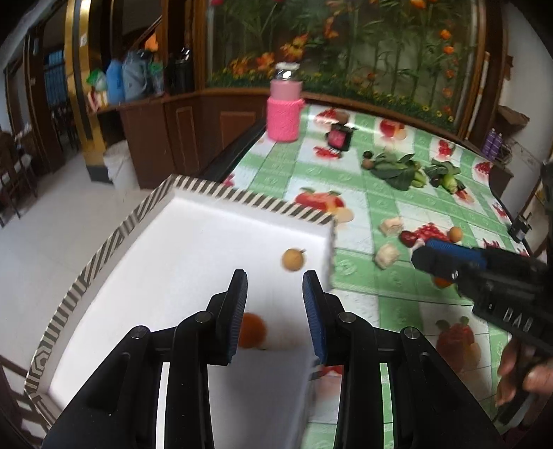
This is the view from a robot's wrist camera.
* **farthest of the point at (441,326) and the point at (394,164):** point at (394,164)
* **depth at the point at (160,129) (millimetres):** 1174
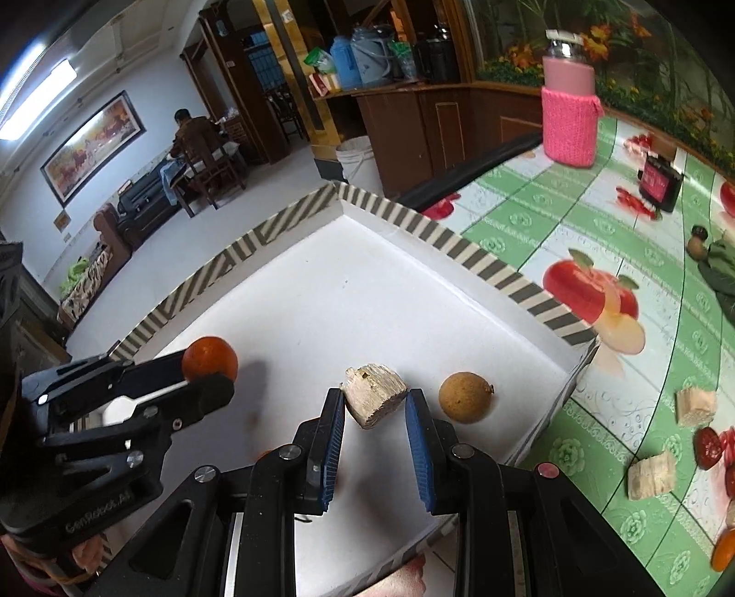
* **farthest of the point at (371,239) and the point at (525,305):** point at (371,239)
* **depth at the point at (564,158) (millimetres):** 249
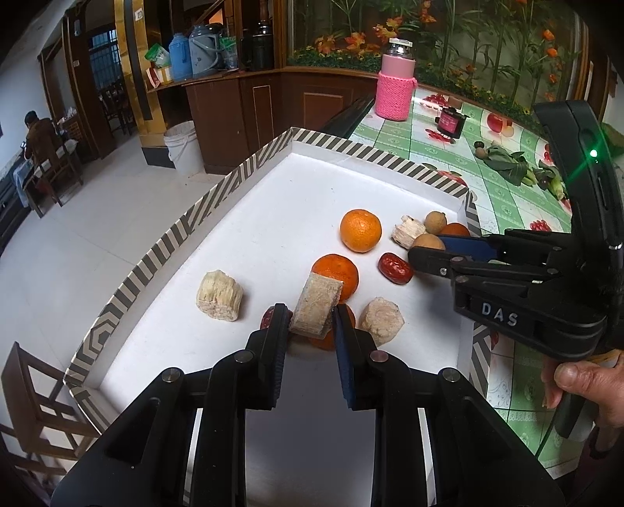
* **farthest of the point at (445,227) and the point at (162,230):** point at (162,230)
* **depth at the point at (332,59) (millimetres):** 990
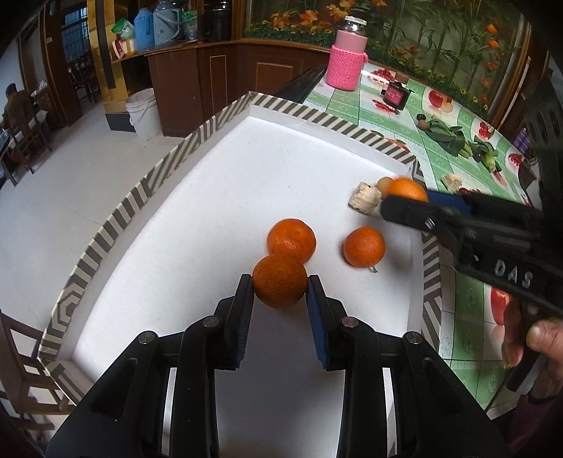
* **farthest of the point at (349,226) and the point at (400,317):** point at (349,226)
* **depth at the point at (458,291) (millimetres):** 162
